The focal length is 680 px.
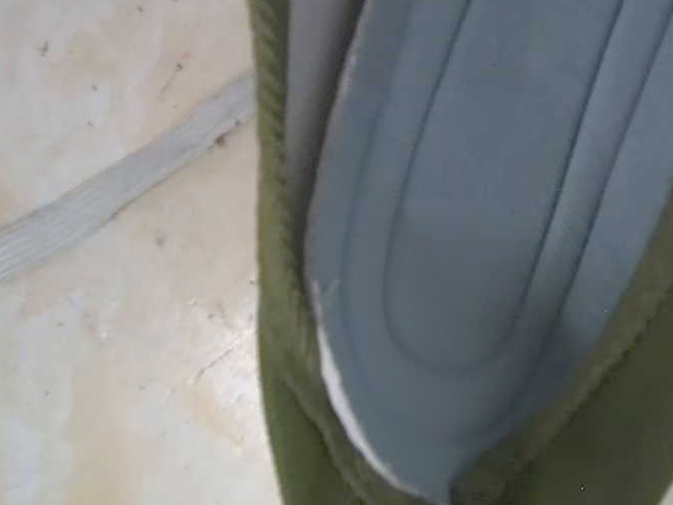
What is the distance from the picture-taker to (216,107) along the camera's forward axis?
0.579ft

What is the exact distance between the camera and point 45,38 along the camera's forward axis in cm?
19.4

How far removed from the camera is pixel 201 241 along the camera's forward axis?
183 mm

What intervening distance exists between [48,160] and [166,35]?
46 millimetres

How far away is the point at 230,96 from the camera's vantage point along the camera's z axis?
17.5 cm

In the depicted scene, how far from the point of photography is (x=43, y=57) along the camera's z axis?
19.5 cm

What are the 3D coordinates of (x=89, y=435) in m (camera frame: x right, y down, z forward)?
(-0.061, 0.043, 0.203)

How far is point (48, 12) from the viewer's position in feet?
0.632

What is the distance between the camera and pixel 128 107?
7.35 inches

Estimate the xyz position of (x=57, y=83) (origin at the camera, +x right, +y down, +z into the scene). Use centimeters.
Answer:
(-7.1, -4.3, 19.4)

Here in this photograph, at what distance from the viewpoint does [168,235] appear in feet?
0.611

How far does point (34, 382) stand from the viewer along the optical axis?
0.208m

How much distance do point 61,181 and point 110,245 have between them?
2.2 cm

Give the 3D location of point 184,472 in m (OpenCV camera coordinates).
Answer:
(-0.035, 0.050, 0.192)
